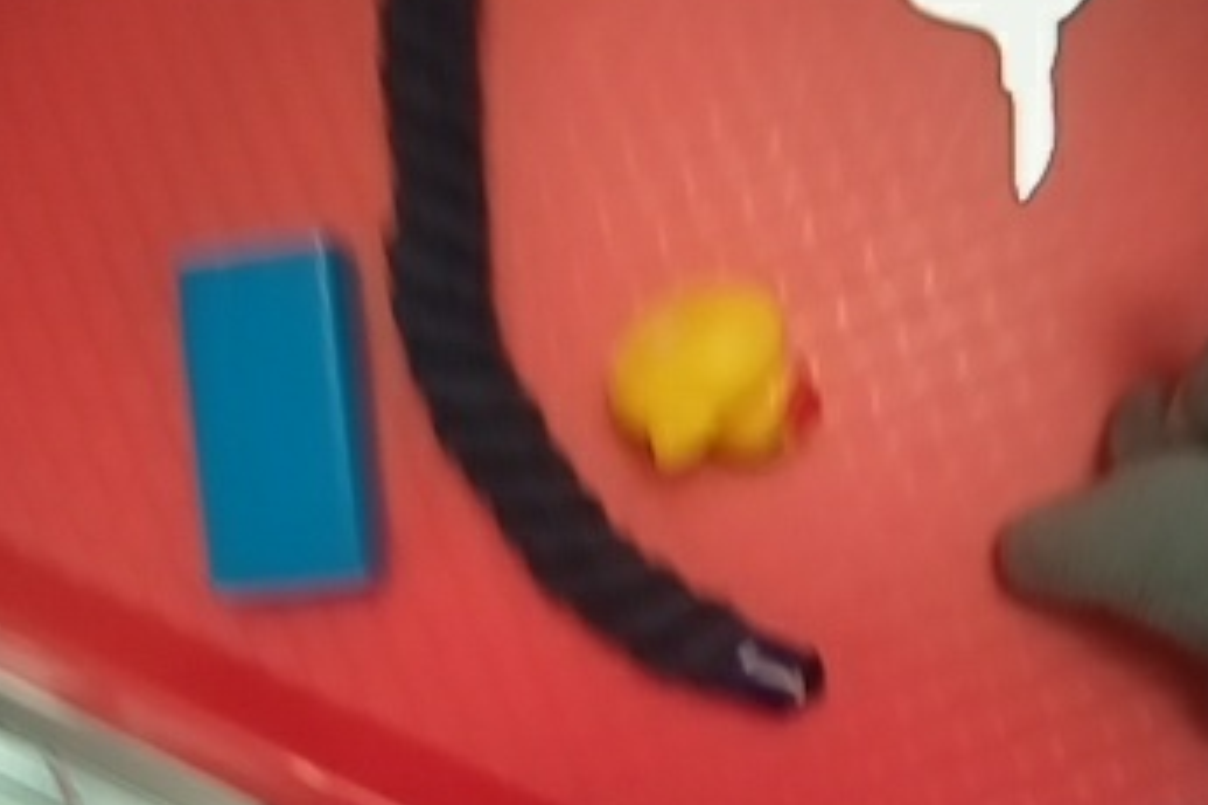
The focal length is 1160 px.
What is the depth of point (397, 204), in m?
0.211
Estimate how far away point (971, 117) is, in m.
0.209
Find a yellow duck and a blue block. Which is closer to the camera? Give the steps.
Yellow duck: pixel (705, 383), depth ≈ 18.8 cm
Blue block: pixel (267, 313), depth ≈ 20.9 cm
Comparison: 18.8 < 20.9
Answer: yellow duck
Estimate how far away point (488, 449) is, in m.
0.207
